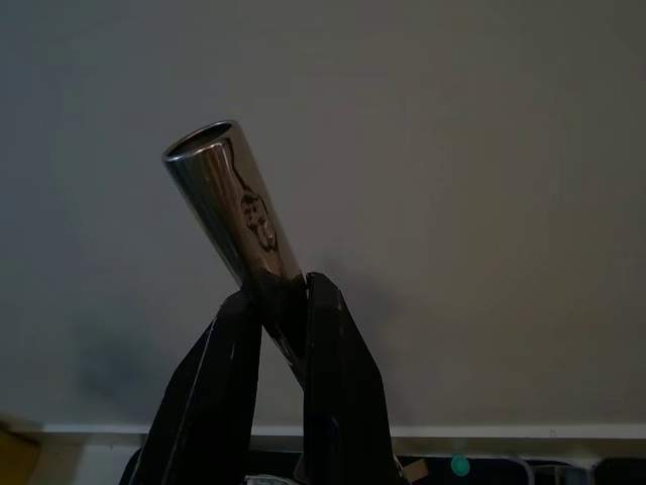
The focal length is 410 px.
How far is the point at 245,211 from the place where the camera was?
0.256ft

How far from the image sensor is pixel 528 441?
23.49 inches

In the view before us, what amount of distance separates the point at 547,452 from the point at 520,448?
0.038 meters

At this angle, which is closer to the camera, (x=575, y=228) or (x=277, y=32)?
(x=277, y=32)

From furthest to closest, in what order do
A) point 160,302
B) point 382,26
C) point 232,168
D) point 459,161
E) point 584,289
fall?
1. point 160,302
2. point 584,289
3. point 459,161
4. point 382,26
5. point 232,168

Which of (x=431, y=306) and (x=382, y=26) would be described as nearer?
(x=382, y=26)

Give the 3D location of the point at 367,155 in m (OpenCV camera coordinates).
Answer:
(0.033, -0.063, 0.312)

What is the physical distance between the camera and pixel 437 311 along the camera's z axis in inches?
16.93

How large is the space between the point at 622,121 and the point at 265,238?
296 millimetres

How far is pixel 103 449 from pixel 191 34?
982 mm

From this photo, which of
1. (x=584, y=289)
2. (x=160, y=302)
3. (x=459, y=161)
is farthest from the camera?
(x=160, y=302)

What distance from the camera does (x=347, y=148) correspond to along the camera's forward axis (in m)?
0.309

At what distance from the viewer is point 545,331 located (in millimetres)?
435

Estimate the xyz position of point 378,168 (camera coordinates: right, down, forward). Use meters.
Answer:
(0.041, -0.055, 0.319)

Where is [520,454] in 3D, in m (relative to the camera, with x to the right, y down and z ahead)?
(0.301, 0.332, 0.627)

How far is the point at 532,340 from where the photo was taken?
0.446 m

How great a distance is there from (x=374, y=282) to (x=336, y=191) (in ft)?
0.384

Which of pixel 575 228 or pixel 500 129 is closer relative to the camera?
pixel 500 129

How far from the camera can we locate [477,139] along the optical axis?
0.294 meters

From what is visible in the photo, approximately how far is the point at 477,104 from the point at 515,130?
35 millimetres

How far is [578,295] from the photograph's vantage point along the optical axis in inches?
15.47

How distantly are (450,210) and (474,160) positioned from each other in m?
0.050

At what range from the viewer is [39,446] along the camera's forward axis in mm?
968
